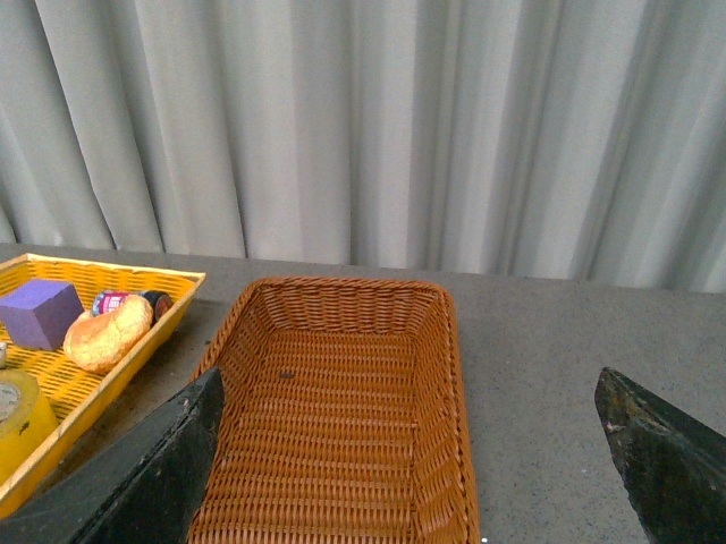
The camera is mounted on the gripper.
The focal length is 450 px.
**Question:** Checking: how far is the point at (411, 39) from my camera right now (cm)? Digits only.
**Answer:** 55.3

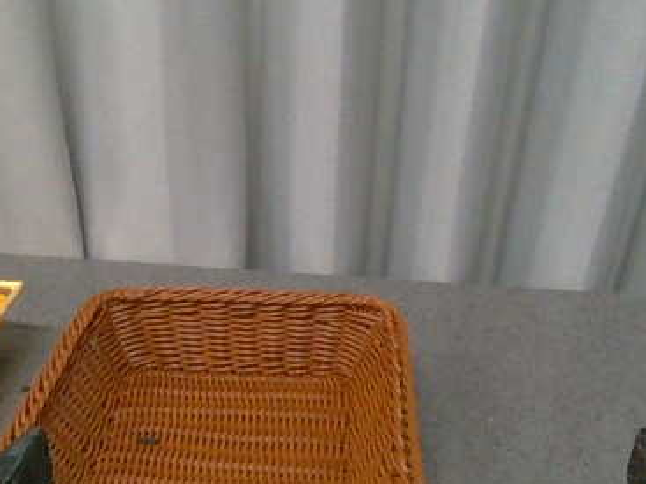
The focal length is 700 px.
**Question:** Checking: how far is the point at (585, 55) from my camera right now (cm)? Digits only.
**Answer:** 63.8

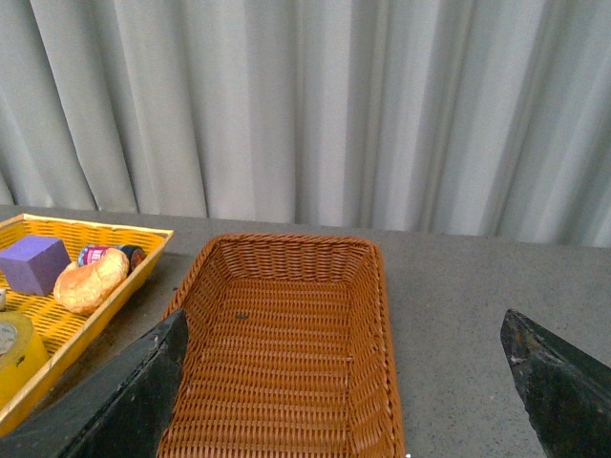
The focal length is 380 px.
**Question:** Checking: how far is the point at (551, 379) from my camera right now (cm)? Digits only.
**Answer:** 8.1

